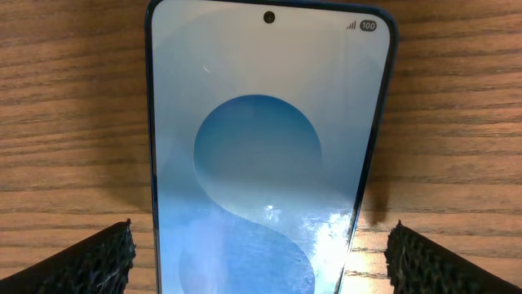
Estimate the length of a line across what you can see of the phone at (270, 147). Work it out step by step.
Physical size ~ 7.6 cm
Edges: (150, 147), (373, 147)
Size in pixels = 373 - 150 = 223 px
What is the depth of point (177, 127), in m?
0.088
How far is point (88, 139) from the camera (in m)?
0.100
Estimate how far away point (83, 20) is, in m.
0.087
